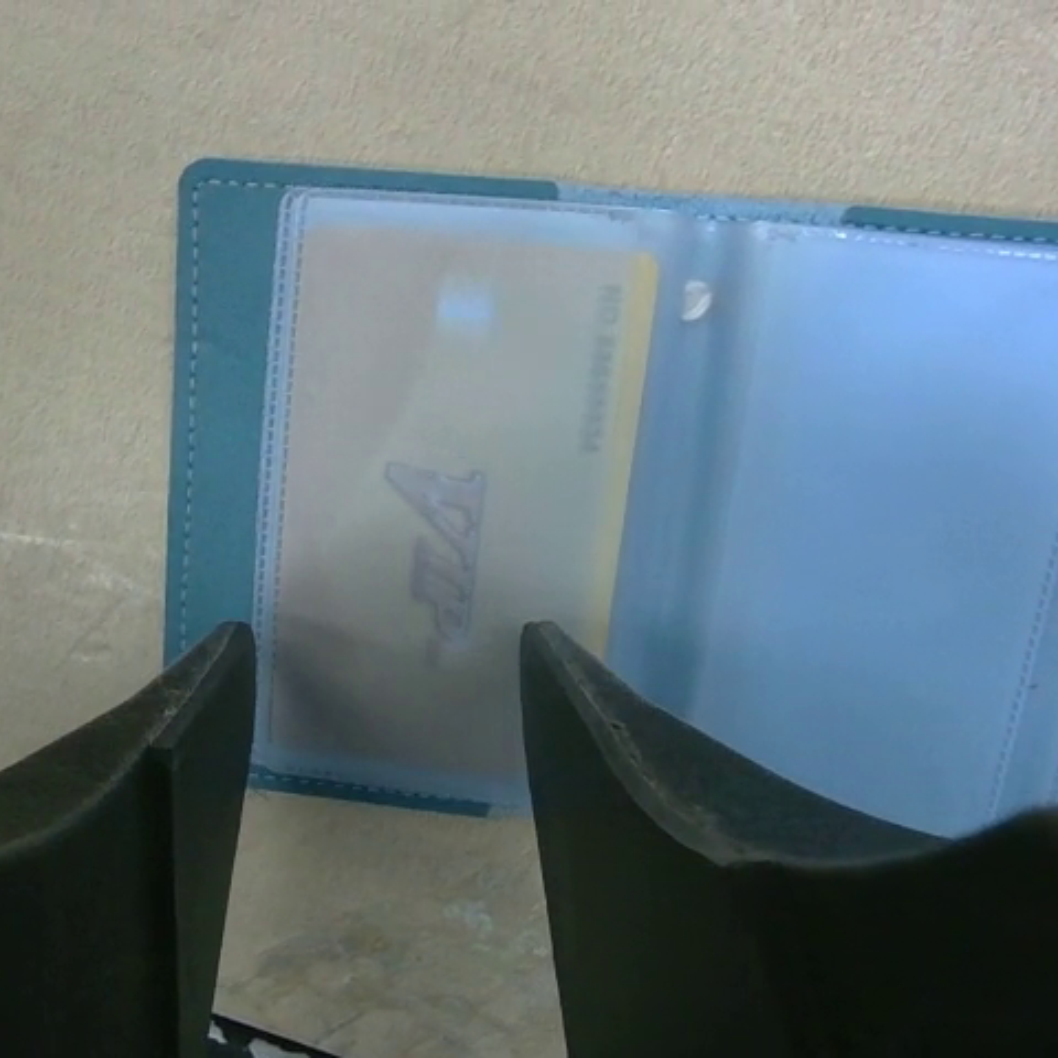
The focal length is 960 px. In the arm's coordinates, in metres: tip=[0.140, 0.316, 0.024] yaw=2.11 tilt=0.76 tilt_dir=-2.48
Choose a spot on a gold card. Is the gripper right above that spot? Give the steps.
Gold card: at (472, 331)
Spot straight below the gripper: (398, 622)
Error right in the picture ≈ 0.013 m
Error up in the picture ≈ 0.048 m
Picture right, in the arm's axes = (cos(yaw), sin(yaw)) = (cos(2.11), sin(2.11)) = (-0.513, 0.858)
Picture up, in the arm's axes = (-sin(yaw), cos(yaw)) = (-0.858, -0.513)
Move = error right × picture right + error up × picture up = 0.013 × (-0.513, 0.858) + 0.048 × (-0.858, -0.513) = (-0.048, -0.013) m
Target = tip + move = (0.140, 0.316) + (-0.048, -0.013) = (0.092, 0.303) m
Distance to move = √((-0.048)² + (-0.013)²) = 0.050 m
Lined up (within 0.02 m)? 0.050 ≥ 0.02, so no
